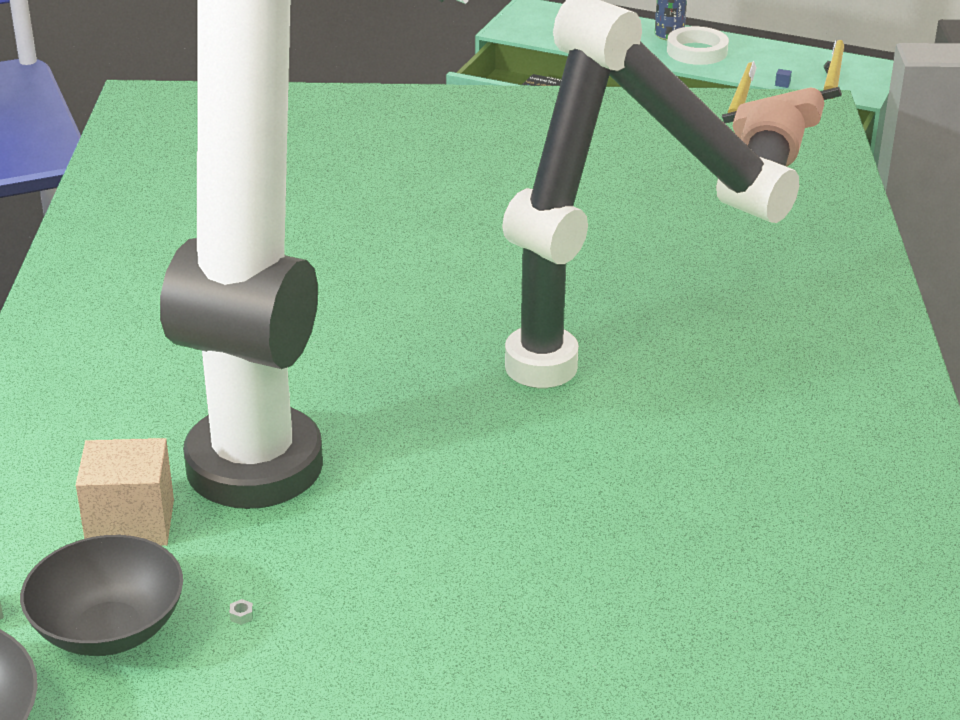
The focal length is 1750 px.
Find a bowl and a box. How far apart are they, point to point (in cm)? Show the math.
Bowl: pixel (102, 594), depth ~ 153.9 cm
Box: pixel (126, 489), depth ~ 156.1 cm
Gap in the image plane ~ 9.2 cm
Depth gap = 156.1 - 153.9 = 2.2 cm
Distance = sqrt(gap in the image plane**2 + depth gap**2) = sqrt(9.2**2 + 2.2**2) = 9.5 cm
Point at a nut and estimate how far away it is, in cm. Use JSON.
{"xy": [243, 608], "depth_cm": 152.7}
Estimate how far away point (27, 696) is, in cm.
139.8
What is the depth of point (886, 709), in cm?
143.5
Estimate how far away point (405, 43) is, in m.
4.054
